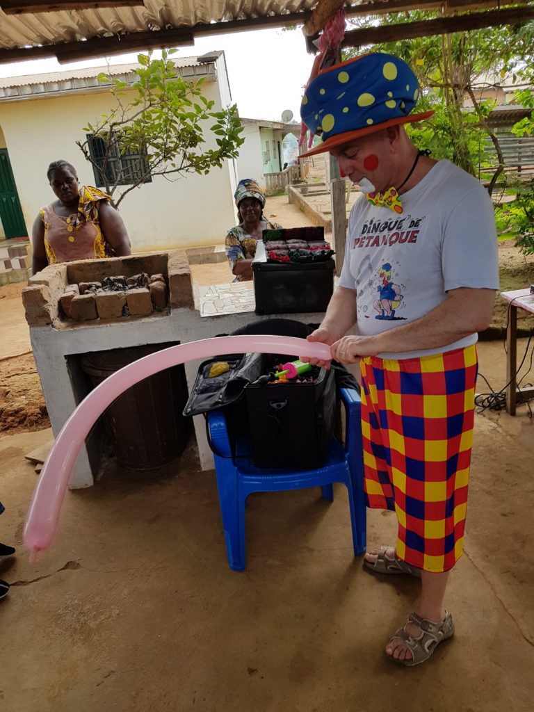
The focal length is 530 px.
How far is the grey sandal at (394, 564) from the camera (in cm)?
216.6
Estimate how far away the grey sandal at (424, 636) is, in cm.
179.2
